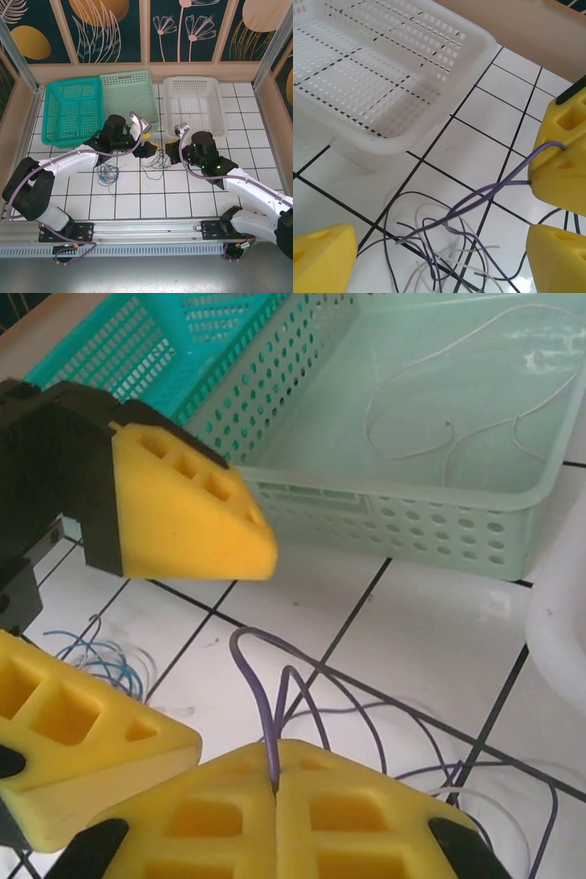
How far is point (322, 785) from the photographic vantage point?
72mm

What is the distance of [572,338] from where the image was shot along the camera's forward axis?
0.392 meters

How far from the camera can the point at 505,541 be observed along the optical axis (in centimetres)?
26.0

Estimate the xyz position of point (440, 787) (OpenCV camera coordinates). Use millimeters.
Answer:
(73, 100, 243)

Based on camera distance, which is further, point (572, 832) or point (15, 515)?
point (572, 832)

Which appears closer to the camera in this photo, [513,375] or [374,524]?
[374,524]

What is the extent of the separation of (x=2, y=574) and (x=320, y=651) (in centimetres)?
20.3

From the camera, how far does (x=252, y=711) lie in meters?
0.299

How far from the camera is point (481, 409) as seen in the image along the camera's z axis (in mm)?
382

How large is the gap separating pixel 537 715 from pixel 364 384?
1.081ft

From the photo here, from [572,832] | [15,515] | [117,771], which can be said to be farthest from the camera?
[572,832]

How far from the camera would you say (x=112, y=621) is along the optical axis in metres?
0.387

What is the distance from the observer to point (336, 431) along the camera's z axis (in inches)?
16.81

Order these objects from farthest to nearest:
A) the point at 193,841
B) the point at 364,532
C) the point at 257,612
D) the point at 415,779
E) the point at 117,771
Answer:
1. the point at 257,612
2. the point at 364,532
3. the point at 415,779
4. the point at 117,771
5. the point at 193,841

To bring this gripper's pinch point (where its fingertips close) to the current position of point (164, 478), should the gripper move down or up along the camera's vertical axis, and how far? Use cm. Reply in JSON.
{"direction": "up", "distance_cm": 6.9}

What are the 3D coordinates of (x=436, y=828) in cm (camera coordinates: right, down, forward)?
(1.8, 3.1, 6.2)

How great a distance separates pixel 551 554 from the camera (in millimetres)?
179

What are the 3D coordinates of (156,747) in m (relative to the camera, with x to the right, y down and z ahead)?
(-0.027, 0.033, 0.095)

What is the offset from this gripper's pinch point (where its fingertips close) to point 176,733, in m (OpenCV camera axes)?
(-0.021, -0.005, 0.007)

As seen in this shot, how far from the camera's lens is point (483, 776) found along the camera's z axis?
0.239m

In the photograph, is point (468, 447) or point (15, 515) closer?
point (15, 515)

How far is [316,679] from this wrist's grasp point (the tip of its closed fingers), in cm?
20.8

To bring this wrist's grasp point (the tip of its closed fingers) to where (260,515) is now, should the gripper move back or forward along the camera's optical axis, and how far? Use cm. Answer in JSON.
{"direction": "forward", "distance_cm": 6.4}

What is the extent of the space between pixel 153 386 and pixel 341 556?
389mm

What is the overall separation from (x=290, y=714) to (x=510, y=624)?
5.40 inches

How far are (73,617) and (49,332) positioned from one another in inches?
18.53

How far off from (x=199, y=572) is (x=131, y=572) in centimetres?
2.9
